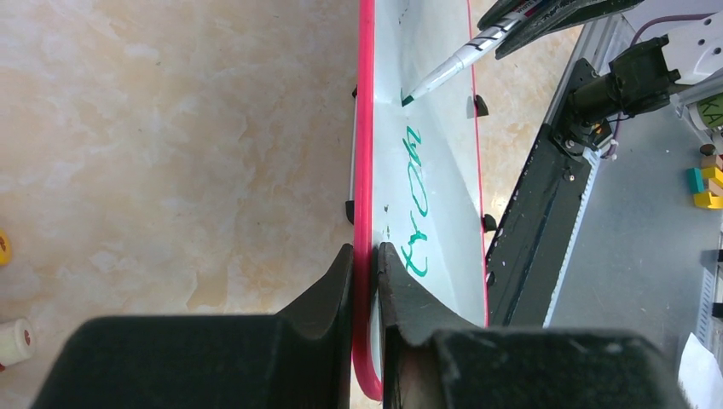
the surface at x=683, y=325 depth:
63 cm
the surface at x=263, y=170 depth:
35 cm
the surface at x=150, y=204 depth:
30 cm
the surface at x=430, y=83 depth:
20 cm
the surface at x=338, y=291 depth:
10 cm
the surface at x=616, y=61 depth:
51 cm
